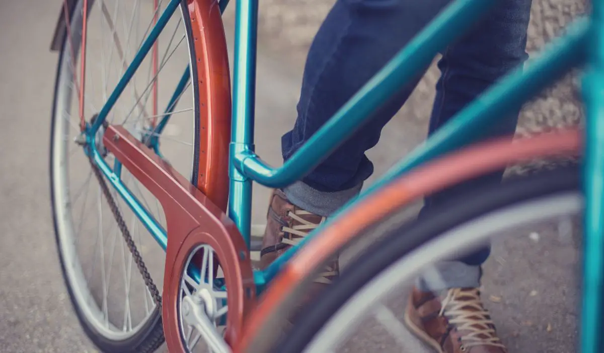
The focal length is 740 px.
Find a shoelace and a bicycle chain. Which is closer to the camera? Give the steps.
Shoelace: at (301, 235), depth ≈ 121.9 cm
Bicycle chain: at (127, 235), depth ≈ 135.7 cm
Comparison: 121.9 < 135.7
Closer: shoelace
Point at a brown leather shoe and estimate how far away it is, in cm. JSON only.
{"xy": [290, 233], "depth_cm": 123.0}
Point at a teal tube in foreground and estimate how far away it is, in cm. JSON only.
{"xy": [478, 115], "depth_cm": 82.2}
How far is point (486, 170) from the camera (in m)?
0.797
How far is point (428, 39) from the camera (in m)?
0.860
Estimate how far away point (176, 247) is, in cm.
112.7
